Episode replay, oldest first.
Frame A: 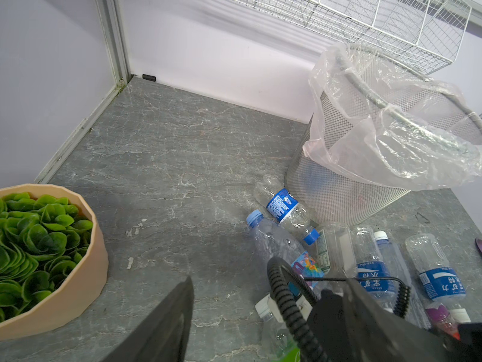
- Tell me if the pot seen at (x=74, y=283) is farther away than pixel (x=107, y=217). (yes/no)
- no
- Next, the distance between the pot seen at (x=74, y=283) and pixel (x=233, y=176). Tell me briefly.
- Approximately 316 mm.
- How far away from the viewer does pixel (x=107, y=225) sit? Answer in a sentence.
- It's about 367 mm away.
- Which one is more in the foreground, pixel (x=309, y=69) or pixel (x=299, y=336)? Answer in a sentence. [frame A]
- Pixel (x=299, y=336) is closer.
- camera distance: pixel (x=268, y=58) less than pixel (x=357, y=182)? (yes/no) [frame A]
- no
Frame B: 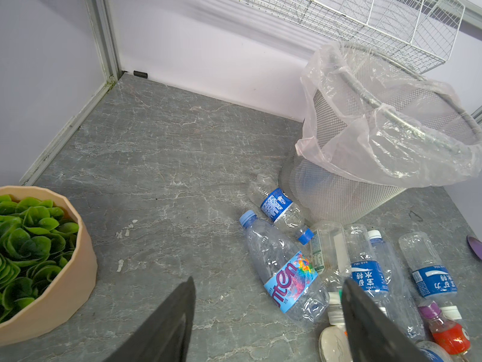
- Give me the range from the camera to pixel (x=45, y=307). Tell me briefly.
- Around 212 mm.
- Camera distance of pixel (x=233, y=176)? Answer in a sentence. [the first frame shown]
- The depth is 481 mm.
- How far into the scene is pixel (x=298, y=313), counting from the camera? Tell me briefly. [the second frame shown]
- 299 mm.
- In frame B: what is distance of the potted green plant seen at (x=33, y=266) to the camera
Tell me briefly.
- 222 mm, roughly.
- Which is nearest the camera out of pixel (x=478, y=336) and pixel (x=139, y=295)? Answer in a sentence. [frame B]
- Pixel (x=139, y=295) is in front.
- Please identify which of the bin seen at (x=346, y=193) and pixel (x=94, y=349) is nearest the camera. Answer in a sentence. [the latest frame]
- Pixel (x=94, y=349) is nearer.
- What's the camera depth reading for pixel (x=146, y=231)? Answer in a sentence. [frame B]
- The camera is 371 mm from pixel (x=146, y=231).
